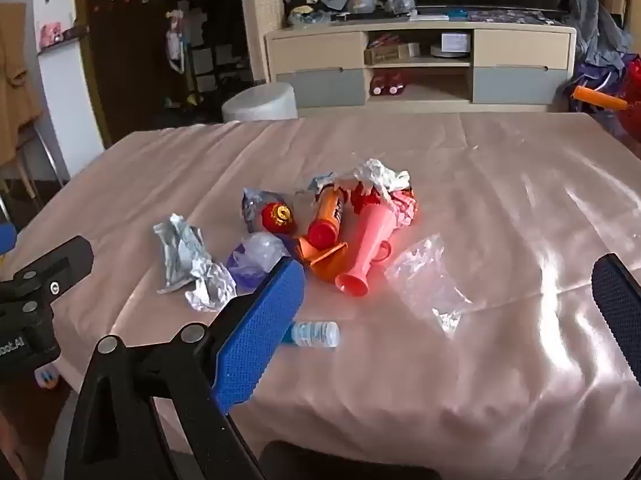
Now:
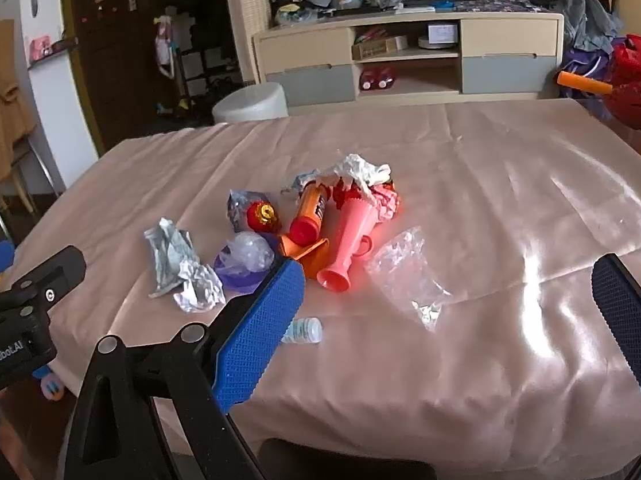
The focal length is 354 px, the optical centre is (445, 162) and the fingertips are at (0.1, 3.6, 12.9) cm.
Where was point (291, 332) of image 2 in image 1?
[307, 335]
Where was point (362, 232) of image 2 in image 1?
[381, 237]
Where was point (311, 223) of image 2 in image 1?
[330, 227]
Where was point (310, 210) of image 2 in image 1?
[328, 213]
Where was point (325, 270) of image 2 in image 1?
[343, 275]
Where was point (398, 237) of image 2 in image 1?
[418, 244]
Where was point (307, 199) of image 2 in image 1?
[325, 202]
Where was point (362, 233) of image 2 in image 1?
[381, 239]
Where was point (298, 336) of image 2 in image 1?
[315, 340]
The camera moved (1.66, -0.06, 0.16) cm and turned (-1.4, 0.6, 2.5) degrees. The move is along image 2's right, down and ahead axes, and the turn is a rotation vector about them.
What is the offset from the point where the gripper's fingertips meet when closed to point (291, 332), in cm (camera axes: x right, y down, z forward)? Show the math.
In image 1: (307, 335)
Lens distortion: too large to triangulate
Depth ≈ 22.8 cm
Right of the camera ≈ -11.7 cm
Down from the camera ≈ 12.9 cm
From the fingertips = (right, down, depth) - fingertips = (-11.7, 12.9, 22.8) - (0.1, 3.6, 12.9) = (-11.8, 9.3, 9.9) cm
If I closed now, would that point be between the fingertips? no
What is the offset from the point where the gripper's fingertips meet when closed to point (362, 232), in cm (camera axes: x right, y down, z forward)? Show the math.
In image 1: (381, 237)
Lens distortion: small
With the camera's turn undone = (381, 237) rotated by (1.4, -0.6, -2.5) degrees = (381, 231)
Parallax in x = 381 - 362 = 19 px
Pixels from centre = 381 - 445 = -64 px
Depth = (focal length × move right - pixels from centre × move ahead) / parallax = (354 × 1.66 - (-64) × 0.16) / 19 = (587.64 - (-10.24)) / 19 = 597.88 / 19 = 31.5 cm
Right of the camera ≈ -7.6 cm
Down from the camera ≈ 6.5 cm
From the fingertips = (right, down, depth) - fingertips = (-7.6, 6.5, 31.5) - (0.1, 3.6, 12.9) = (-7.7, 2.9, 18.6) cm
If I closed now, would that point be between the fingertips? no
